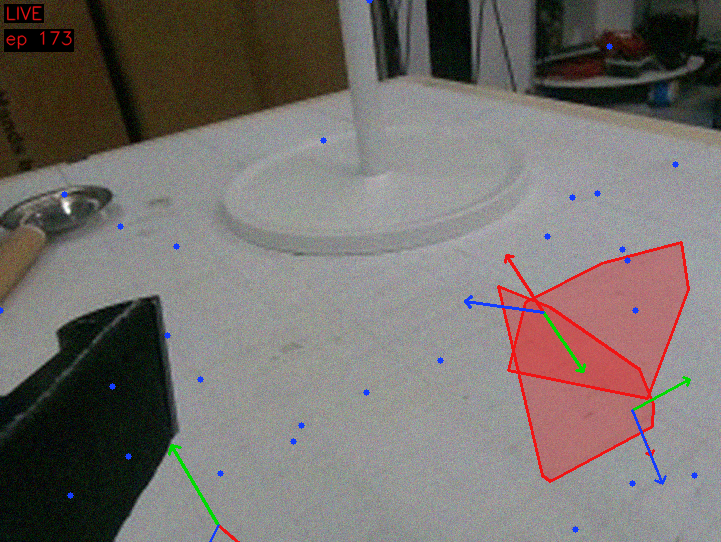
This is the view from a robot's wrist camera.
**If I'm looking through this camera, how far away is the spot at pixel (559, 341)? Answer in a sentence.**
By my estimate, the spot at pixel (559, 341) is 242 millimetres from the camera.

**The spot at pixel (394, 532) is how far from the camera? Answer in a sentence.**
The distance between the lens and the spot at pixel (394, 532) is 174 millimetres.

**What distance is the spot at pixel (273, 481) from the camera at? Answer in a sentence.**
The distance from the camera to the spot at pixel (273, 481) is 198 millimetres.

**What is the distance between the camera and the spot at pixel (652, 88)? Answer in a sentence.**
The distance from the camera to the spot at pixel (652, 88) is 2693 millimetres.

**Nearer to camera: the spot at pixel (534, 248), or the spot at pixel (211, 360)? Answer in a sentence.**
Weighing the spot at pixel (534, 248) against the spot at pixel (211, 360) for camera distance, the nearer is the spot at pixel (211, 360).

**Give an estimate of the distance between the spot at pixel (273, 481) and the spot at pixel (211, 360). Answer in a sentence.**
The 3D distance between the spot at pixel (273, 481) and the spot at pixel (211, 360) comes to 81 millimetres.

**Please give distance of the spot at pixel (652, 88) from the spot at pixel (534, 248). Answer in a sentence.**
Measured in 3D, the distance from the spot at pixel (652, 88) to the spot at pixel (534, 248) is 2790 millimetres.

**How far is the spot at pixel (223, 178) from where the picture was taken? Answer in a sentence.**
In camera coordinates, the spot at pixel (223, 178) has a depth of 487 millimetres.

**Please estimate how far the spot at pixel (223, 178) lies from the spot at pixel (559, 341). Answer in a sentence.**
Measured point to point, the spot at pixel (223, 178) and the spot at pixel (559, 341) are 324 millimetres apart.

